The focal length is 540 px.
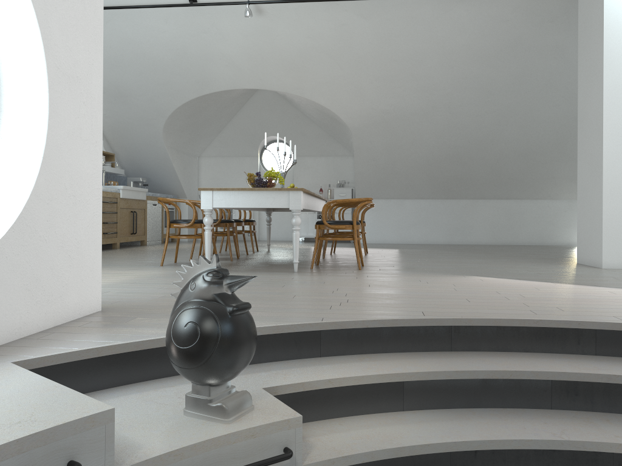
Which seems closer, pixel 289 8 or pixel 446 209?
pixel 289 8

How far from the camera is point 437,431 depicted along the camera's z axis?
7.17 feet

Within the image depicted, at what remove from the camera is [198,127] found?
10.7 metres

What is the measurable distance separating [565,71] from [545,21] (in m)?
1.02

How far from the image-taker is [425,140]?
9.59 m

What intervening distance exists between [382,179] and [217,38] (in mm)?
4188

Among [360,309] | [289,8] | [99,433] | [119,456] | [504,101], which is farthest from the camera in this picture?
[504,101]

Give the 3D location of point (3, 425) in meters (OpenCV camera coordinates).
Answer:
(-0.76, 0.52, 1.34)

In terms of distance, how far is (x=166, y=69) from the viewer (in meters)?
8.71

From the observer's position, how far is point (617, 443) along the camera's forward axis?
2086 mm

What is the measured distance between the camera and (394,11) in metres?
7.60

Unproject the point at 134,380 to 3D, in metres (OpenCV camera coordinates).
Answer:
(-0.73, 0.68, 2.23)

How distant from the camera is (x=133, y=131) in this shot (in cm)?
992

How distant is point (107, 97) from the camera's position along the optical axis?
30.5ft

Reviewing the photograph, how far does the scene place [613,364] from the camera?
2.57m

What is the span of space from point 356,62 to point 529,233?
514 centimetres

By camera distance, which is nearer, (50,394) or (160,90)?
(50,394)

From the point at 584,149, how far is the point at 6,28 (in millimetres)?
5909

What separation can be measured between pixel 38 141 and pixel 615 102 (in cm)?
559

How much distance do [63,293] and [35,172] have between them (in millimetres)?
606

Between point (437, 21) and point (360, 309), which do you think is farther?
point (437, 21)

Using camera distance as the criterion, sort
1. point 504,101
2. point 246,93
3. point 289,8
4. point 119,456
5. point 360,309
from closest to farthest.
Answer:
point 119,456 < point 360,309 < point 289,8 < point 504,101 < point 246,93

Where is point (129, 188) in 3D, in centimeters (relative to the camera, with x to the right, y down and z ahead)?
(-300, -47, 888)
